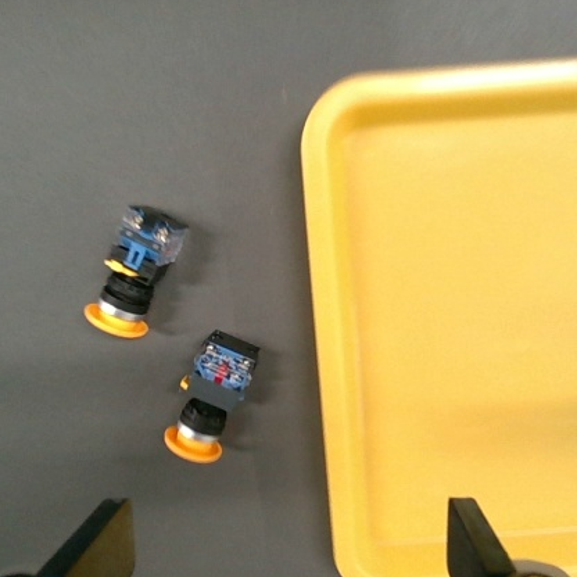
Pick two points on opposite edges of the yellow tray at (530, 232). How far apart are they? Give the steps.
Real size ~ 32.4 cm
Edges: (524, 65), (561, 565)
Size in pixels = sqrt((561 - 524)**2 + (565 - 65)**2) = 501 px
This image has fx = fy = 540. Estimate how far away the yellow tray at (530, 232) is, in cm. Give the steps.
Distance = focal length * real size / size in pixels = 540 * 32.4 / 501 = 34.9 cm
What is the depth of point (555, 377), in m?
0.360
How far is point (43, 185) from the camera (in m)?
0.334
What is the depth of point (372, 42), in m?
0.313
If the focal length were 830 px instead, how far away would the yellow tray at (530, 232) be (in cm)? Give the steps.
Distance = focal length * real size / size in pixels = 830 * 32.4 / 501 = 53.7 cm
